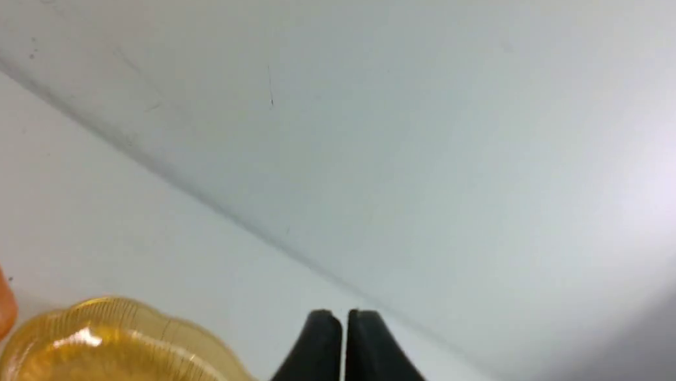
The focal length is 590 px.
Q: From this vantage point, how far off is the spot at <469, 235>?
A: 87.2 cm
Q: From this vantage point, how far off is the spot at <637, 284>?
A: 95.4 cm
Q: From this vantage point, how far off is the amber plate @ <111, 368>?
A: 46.3 cm
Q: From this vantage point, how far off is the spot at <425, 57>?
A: 70.5 cm
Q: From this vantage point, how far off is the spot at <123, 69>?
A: 67.7 cm
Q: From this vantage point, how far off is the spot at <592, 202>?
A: 85.4 cm
